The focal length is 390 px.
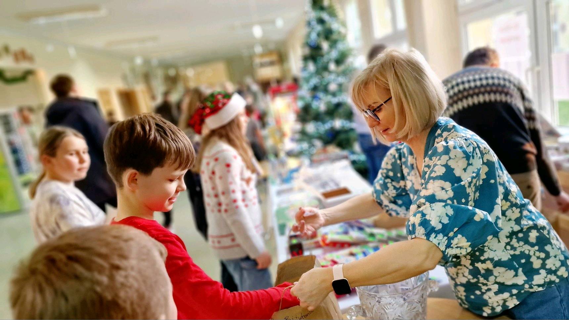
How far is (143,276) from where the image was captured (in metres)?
0.68

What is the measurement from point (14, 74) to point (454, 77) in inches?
371

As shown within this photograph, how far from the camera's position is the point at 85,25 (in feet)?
23.5

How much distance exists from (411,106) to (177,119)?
25.5ft

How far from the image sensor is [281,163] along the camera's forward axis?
4113 millimetres

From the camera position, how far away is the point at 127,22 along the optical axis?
723 cm

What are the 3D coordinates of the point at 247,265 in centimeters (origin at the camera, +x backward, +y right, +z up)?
(-207, -20, -56)

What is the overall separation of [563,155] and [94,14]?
581cm

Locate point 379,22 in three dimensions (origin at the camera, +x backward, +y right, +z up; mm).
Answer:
(-5598, 1363, 1970)

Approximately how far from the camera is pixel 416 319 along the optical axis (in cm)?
112

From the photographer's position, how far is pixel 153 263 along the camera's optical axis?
713 millimetres

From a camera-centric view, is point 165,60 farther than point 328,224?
Yes

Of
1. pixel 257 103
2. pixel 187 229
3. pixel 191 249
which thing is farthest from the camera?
pixel 257 103

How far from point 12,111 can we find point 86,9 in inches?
145

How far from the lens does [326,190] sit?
259 centimetres

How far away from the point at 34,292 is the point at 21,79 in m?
9.73

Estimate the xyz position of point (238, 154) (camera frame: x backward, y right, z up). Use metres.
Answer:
(-2.01, -0.24, 0.03)

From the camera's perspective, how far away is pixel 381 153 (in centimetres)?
399

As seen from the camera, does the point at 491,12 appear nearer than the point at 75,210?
No

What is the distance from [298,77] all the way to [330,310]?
9.21m

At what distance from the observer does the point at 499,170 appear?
1.01 metres

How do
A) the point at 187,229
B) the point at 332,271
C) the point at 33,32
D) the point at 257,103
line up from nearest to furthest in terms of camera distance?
the point at 332,271 < the point at 187,229 < the point at 33,32 < the point at 257,103
